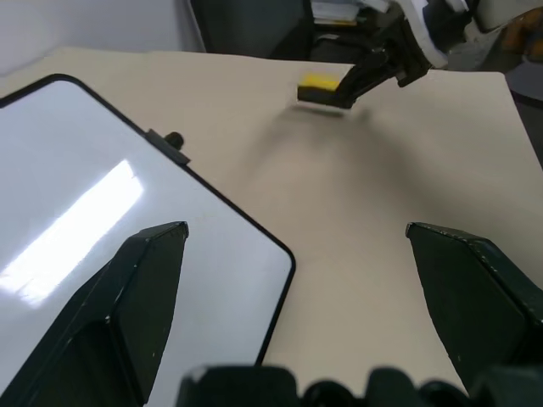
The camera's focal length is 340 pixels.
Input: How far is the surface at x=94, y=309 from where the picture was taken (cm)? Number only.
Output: 5.9
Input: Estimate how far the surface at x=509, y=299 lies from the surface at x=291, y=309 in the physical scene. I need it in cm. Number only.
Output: 19.4
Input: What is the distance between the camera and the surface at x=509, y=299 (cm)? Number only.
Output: 6.3
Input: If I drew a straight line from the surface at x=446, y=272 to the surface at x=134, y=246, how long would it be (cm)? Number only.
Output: 7.5
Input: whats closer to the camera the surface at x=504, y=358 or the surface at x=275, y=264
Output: surface at x=504, y=358
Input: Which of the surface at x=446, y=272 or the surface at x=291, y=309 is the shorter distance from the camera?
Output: surface at x=446, y=272
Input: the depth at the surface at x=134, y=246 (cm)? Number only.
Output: 7.4
